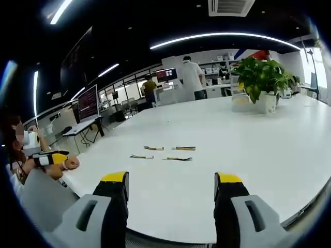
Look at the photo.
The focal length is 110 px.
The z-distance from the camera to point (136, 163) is 33.9 centimetres.
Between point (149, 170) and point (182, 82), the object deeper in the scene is point (182, 82).
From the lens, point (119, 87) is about 561.6 centimetres away.
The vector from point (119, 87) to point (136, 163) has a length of 643.9 centimetres.
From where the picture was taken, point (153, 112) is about 104.8 centimetres away.
